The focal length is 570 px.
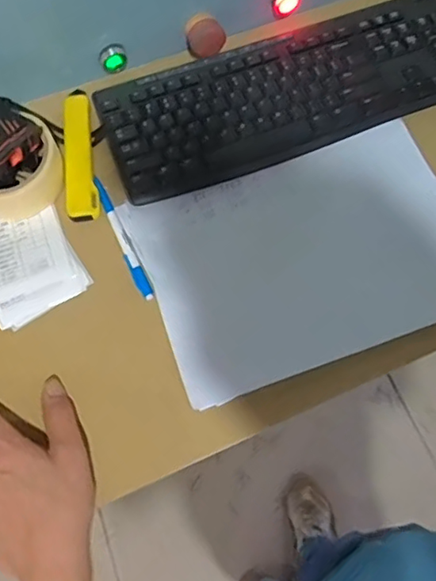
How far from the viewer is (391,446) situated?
4.984ft

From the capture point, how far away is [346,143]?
542 mm

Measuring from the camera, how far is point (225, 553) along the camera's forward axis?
1.431 metres

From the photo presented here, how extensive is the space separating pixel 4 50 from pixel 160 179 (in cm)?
20.3

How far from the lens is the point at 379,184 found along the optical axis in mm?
546

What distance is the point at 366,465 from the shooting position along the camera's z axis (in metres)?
1.508

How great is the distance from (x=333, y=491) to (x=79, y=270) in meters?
1.157

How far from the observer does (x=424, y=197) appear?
0.550m

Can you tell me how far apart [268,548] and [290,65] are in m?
1.176

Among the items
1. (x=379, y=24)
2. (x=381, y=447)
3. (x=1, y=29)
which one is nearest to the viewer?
(x=1, y=29)

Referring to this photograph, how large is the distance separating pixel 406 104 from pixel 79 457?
45.2 centimetres

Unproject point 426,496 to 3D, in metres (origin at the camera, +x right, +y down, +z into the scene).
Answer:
(0.515, 0.498, 1.506)

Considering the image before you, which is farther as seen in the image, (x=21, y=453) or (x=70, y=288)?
(x=70, y=288)

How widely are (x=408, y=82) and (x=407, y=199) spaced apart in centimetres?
13.3

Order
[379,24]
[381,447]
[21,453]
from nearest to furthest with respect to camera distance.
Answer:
[21,453] → [379,24] → [381,447]

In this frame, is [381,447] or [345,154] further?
[381,447]

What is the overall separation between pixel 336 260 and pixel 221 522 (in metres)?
1.052

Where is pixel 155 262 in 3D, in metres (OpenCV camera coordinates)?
(-0.057, -0.028, 0.528)

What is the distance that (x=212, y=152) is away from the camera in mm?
542

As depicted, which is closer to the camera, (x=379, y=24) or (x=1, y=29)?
(x=1, y=29)

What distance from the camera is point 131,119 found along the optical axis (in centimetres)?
54.5

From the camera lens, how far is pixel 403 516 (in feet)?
4.919

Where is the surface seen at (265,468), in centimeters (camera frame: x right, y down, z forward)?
(11.6, 42.1, 146.6)
